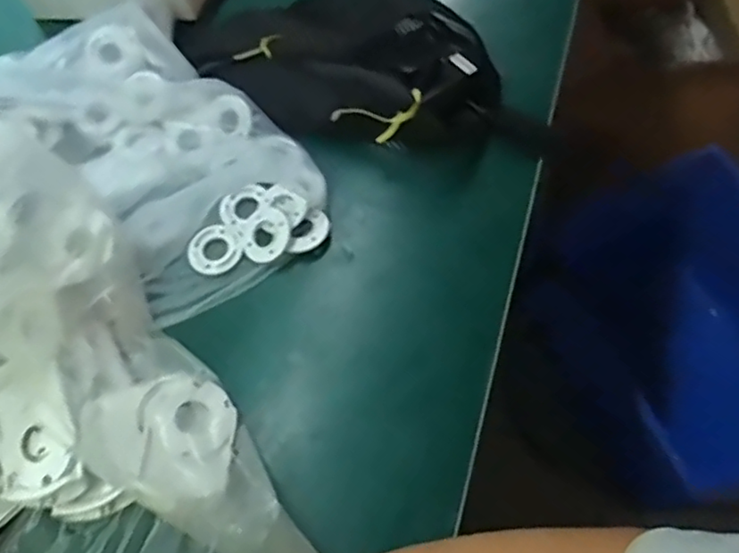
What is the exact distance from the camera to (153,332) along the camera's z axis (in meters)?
0.458

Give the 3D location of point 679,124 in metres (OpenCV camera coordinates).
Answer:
(0.694, -0.340, 1.383)

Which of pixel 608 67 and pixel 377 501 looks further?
pixel 608 67

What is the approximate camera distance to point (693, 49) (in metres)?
1.414

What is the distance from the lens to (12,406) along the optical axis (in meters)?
0.409

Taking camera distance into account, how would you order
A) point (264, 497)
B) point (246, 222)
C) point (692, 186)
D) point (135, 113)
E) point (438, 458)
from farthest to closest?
point (692, 186)
point (135, 113)
point (246, 222)
point (438, 458)
point (264, 497)

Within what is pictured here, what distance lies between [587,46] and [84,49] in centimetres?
109.0

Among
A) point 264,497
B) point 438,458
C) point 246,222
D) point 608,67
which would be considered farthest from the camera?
point 608,67

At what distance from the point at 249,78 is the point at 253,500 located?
0.367m

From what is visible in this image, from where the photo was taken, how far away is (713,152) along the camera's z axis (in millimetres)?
1155

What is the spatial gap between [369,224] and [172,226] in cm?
15.8

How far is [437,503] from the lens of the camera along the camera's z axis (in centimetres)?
41.6

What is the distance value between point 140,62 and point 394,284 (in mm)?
319

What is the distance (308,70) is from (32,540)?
0.413 m

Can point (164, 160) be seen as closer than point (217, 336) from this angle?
No

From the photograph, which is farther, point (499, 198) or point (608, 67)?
point (608, 67)

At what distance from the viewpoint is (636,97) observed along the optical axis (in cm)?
135.6

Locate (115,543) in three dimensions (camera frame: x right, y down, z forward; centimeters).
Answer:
(-16.3, 17.1, 39.6)

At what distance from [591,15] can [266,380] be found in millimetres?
1235

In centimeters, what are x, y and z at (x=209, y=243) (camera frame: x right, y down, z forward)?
(-13.0, -2.7, 50.4)

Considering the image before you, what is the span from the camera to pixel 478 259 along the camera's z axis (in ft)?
1.612

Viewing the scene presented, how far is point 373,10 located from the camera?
0.599 meters

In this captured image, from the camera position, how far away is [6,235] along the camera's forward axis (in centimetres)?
42.8
